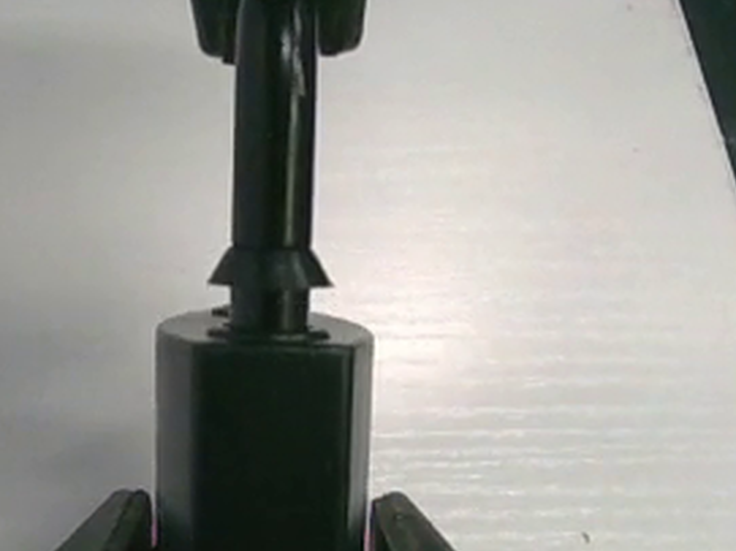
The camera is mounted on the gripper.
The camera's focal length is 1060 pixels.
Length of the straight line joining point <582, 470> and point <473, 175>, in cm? 6 cm
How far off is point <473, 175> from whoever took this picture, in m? 0.21 m
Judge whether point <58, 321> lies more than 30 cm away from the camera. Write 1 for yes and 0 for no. 0
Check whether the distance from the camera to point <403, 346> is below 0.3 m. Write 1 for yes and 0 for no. 1
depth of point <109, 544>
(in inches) 5 in
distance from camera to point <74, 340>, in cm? 18 cm
